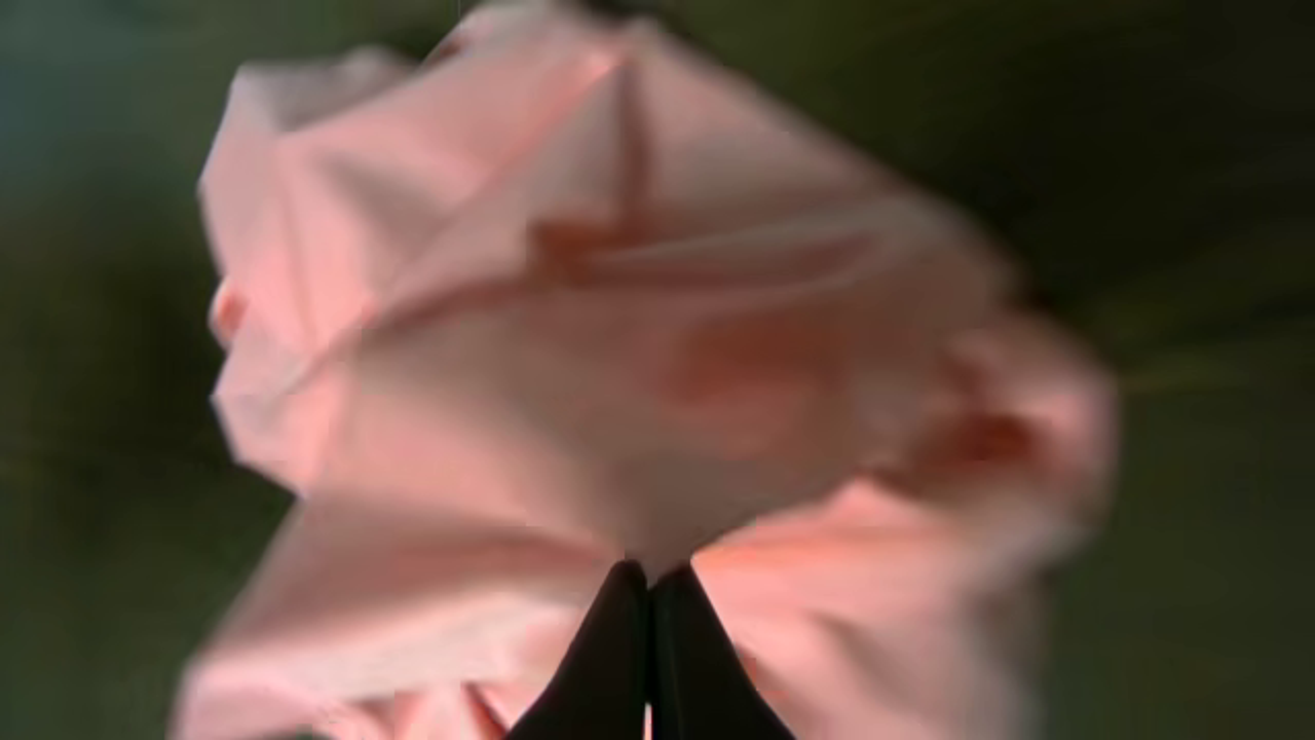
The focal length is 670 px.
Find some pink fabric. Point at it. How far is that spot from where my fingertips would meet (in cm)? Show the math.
Where the fingertips would meet: at (649, 612), depth ≈ 9.5 cm
Pink fabric: at (613, 329), depth ≈ 19.4 cm
Ahead = object depth - fingertip depth = 19.4 - 9.5 = 9.9 cm
Right of the fingertips ≈ -1.1 cm
Down from the fingertips ≈ -4.6 cm
Straight-line distance = √(ahead² + right² + down²) = √(9.9² + (-1.1)² + (-4.6)²) = 11.0 cm
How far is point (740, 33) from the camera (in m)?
0.223
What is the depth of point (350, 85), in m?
0.205
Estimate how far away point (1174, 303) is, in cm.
17.9
